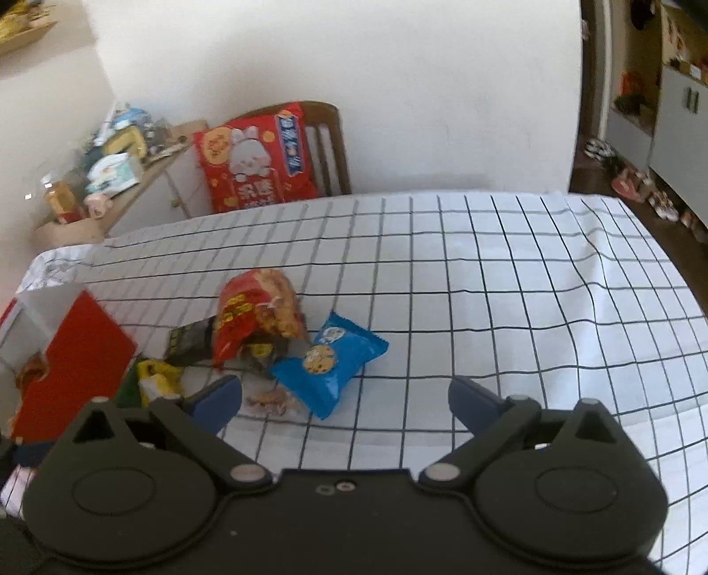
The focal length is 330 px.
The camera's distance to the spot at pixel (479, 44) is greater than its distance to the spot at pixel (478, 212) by 29.4 cm.
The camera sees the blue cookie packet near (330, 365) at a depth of 24.6 cm.
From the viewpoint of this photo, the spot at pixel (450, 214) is 39.7 cm away.
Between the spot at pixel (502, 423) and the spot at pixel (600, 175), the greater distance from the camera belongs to the spot at pixel (600, 175).
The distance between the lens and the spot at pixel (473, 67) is 74.5 cm.
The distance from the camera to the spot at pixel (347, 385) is 26.9 cm.
